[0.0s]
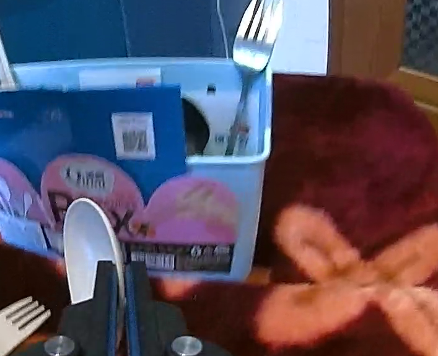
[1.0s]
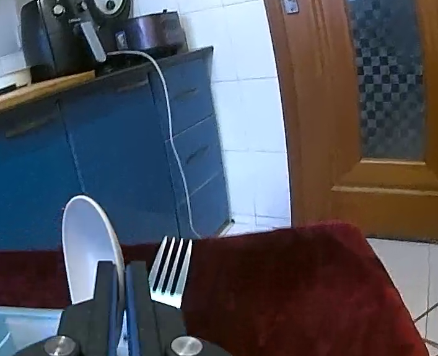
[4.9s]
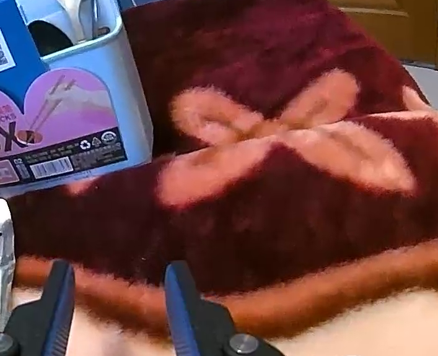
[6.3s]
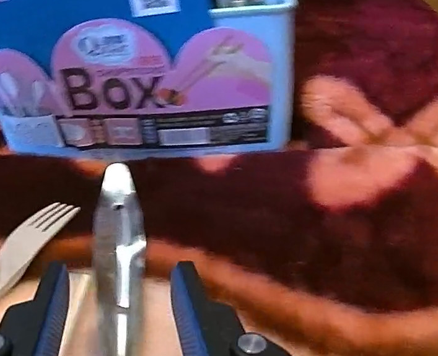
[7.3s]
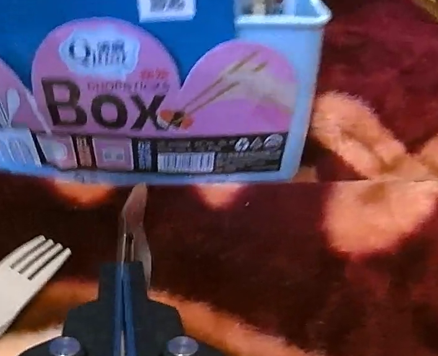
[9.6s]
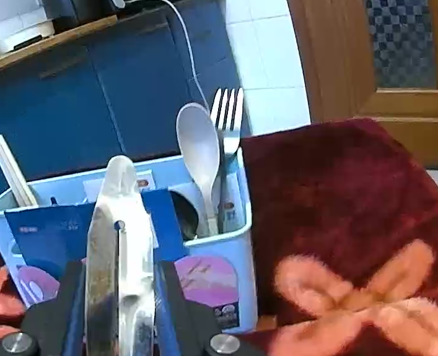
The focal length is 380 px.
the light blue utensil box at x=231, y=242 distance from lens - 23.3 centimetres.
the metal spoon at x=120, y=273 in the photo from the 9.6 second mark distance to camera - 11.1 centimetres.
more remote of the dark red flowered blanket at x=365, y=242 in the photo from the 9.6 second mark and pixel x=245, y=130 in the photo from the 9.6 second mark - Pixel x=245, y=130 in the photo from the 9.6 second mark.
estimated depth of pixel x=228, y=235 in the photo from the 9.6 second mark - 23.1 centimetres.
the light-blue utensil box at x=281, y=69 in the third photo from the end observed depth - 18.9 centimetres.
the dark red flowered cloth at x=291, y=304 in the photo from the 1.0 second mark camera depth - 35.9 centimetres.
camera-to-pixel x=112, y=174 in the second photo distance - 103.7 centimetres.
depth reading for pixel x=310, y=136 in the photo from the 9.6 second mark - 50.9 centimetres.
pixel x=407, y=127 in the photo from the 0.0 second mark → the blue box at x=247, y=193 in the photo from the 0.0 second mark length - 25.4 centimetres.
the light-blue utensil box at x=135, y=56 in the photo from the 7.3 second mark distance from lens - 13.7 centimetres.
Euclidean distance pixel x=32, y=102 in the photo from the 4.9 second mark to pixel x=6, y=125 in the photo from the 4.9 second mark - 2.3 centimetres.
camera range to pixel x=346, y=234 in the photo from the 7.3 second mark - 16.6 centimetres.
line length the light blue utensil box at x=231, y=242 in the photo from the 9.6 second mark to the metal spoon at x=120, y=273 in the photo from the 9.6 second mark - 12.9 centimetres.
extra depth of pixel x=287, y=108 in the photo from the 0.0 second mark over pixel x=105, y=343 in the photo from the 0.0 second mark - 32.6 centimetres.
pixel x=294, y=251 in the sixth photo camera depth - 32.0 centimetres.
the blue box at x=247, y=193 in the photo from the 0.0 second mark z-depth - 20.1 centimetres.
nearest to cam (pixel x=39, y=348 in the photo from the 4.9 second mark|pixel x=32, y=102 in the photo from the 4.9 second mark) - Pixel x=39, y=348 in the photo from the 4.9 second mark.
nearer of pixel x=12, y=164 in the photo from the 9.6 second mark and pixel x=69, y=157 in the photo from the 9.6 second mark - Pixel x=12, y=164 in the photo from the 9.6 second mark.
